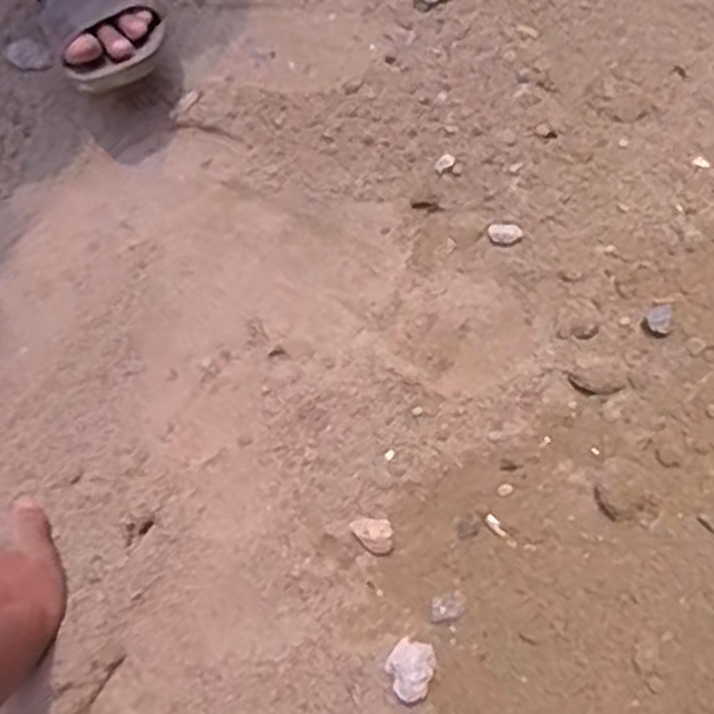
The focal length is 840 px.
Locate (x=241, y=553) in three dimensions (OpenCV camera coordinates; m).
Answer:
(-0.086, 0.149, 0.649)

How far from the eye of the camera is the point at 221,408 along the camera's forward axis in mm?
694

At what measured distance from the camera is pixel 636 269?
2.198ft

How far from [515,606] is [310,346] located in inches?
10.34

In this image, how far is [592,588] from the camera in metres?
0.581

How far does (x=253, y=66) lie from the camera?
79.5cm

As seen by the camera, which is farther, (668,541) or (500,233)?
(500,233)

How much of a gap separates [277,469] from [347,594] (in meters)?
0.111

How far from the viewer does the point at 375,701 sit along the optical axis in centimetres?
59.5

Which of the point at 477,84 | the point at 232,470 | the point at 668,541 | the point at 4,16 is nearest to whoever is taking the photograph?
the point at 668,541

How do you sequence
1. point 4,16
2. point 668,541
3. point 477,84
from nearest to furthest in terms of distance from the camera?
1. point 668,541
2. point 477,84
3. point 4,16

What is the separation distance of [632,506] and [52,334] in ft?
1.612

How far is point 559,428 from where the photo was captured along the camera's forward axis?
639 mm

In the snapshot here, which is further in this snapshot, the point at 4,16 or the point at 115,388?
the point at 4,16

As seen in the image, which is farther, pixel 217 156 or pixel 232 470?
pixel 217 156

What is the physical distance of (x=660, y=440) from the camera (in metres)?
0.619

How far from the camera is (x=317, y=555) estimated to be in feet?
2.098

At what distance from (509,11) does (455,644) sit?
0.561 metres

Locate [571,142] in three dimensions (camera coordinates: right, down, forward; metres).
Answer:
(0.189, -0.188, 0.723)

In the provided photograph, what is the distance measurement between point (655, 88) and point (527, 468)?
36.8cm

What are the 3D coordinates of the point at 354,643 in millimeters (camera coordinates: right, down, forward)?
(0, 210, 618)

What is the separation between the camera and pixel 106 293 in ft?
2.426

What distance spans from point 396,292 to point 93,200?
28.6cm
